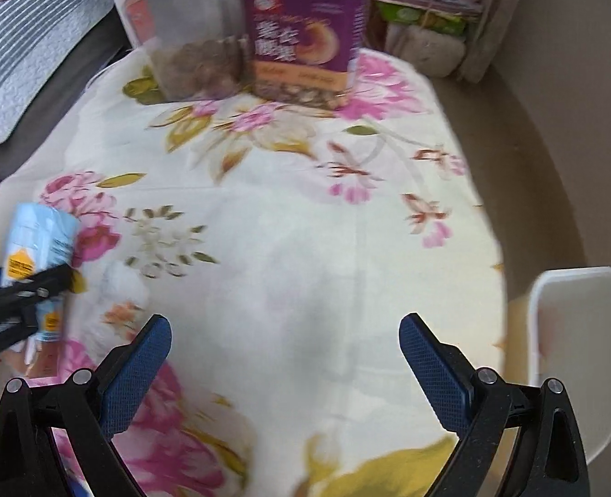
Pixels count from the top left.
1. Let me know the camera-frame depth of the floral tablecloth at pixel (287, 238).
7.5 inches
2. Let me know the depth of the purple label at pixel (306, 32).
6.5 inches
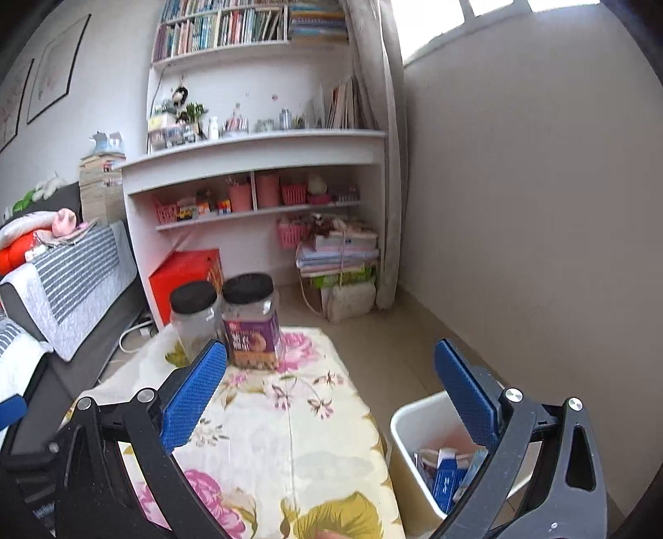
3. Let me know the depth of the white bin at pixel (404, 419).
13.8 inches
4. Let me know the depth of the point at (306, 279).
45.3 inches
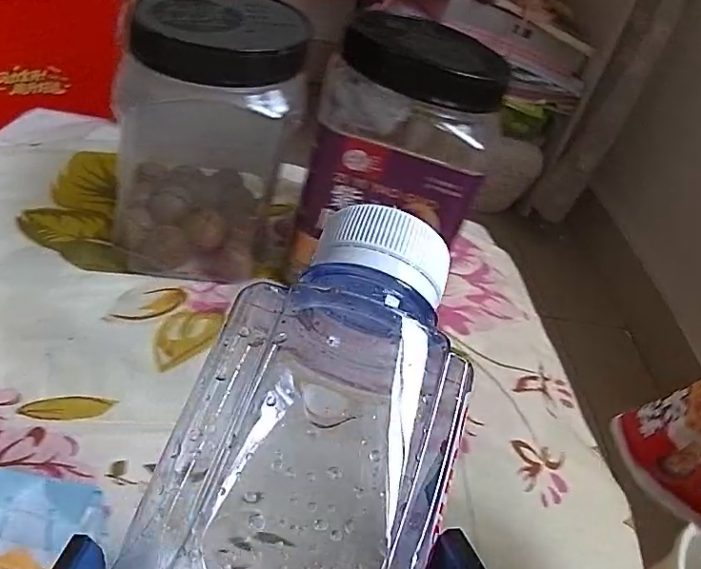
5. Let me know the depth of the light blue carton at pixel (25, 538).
7.4 inches
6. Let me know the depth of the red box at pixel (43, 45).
27.6 inches
